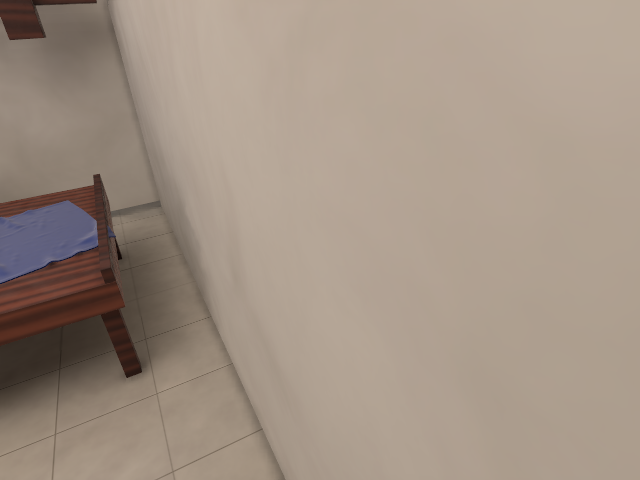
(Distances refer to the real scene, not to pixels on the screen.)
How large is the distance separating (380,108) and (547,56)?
0.377ft

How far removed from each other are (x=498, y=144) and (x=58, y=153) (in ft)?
8.799

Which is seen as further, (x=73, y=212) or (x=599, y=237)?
(x=73, y=212)

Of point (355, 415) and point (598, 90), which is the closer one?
point (598, 90)

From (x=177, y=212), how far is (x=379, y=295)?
5.276ft

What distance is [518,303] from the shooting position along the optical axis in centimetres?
20.0

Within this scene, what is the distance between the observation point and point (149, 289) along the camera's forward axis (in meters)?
1.864

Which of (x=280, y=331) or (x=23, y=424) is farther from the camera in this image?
(x=23, y=424)

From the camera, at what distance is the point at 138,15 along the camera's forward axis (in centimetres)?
116.4

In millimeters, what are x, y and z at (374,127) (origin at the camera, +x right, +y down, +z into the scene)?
(37, -76, 269)

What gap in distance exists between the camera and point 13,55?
2.035m

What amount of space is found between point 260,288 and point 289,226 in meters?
0.261

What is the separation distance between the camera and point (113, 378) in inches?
55.12

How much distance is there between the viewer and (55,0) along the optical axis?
1.785 metres

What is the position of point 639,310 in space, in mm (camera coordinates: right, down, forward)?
(120, 26, 150)

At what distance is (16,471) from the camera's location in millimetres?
1120

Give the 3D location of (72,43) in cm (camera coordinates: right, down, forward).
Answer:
(-131.6, -104.5, 212.5)

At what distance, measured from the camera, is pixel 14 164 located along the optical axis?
222.4cm

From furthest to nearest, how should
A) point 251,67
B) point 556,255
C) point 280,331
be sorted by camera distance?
point 280,331 > point 251,67 > point 556,255

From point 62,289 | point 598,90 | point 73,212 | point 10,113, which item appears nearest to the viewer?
point 598,90

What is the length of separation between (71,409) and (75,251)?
0.517m

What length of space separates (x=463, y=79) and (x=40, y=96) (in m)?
2.610

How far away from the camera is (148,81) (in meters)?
1.395
